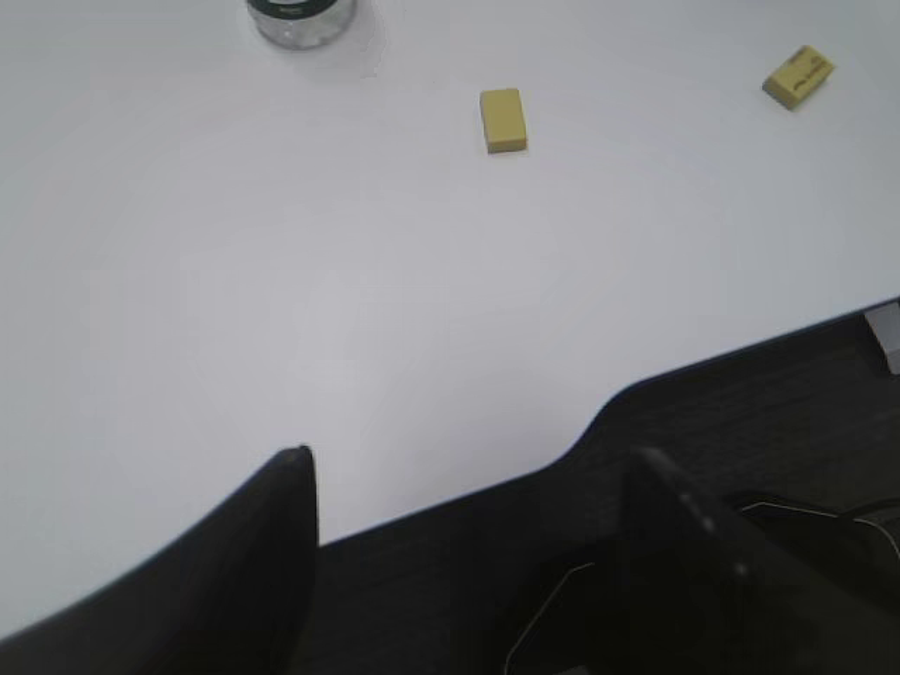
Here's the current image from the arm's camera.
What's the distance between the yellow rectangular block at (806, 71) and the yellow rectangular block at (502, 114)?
16.7 centimeters
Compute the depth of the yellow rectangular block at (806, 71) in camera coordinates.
38.0 centimeters, roughly.
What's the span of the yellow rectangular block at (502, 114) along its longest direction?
I'd say 3.4 centimeters.
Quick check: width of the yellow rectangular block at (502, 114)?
Approximately 2.1 centimeters.
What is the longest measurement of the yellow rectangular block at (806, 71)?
Maybe 3.3 centimeters.
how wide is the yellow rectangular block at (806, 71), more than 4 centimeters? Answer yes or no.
No
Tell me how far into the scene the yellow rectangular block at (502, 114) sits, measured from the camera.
Around 37.2 centimeters.
